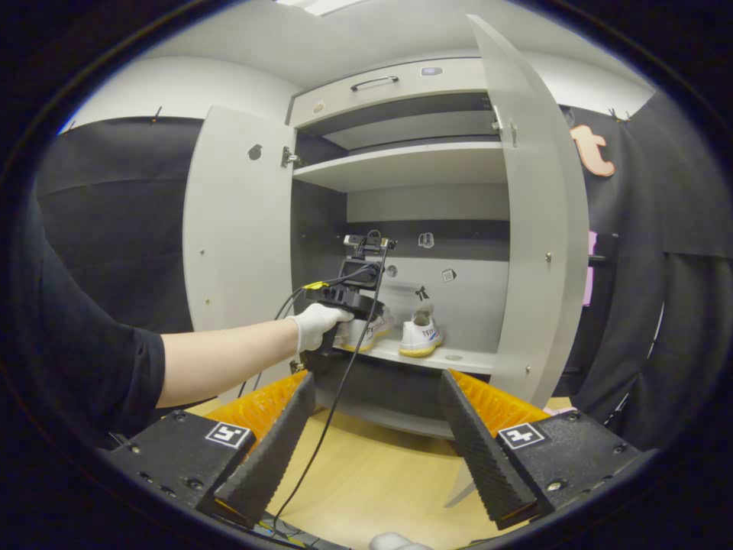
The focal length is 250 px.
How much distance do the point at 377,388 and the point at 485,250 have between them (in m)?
0.53

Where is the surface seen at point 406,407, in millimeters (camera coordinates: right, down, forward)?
(99, 382, 533)

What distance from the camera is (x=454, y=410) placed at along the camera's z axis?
0.357 ft

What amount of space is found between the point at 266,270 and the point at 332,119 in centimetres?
42.9

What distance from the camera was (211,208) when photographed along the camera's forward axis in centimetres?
36.9

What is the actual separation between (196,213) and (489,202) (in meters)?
0.68

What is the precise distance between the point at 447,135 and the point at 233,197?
1.906 ft

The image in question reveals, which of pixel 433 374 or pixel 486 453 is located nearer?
pixel 486 453

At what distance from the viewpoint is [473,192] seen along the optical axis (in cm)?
59.0

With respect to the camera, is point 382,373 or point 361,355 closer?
point 382,373

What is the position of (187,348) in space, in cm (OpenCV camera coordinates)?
(-20.8, 9.4, 21.5)

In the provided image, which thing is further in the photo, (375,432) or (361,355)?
(361,355)

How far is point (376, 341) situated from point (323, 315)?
235 millimetres

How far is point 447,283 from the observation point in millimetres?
664

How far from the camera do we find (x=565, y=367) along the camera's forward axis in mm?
652

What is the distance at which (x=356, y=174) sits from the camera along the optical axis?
54.2cm

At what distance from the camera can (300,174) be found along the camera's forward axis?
1.727ft

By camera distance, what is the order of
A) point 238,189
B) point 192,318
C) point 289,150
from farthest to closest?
point 289,150, point 238,189, point 192,318

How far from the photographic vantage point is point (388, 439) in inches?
20.70

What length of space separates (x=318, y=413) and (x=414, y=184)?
826 mm

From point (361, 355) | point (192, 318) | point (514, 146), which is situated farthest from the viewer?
point (361, 355)

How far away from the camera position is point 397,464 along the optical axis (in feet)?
1.38

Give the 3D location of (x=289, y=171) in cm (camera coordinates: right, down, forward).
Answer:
(-18.5, -28.0, 51.9)
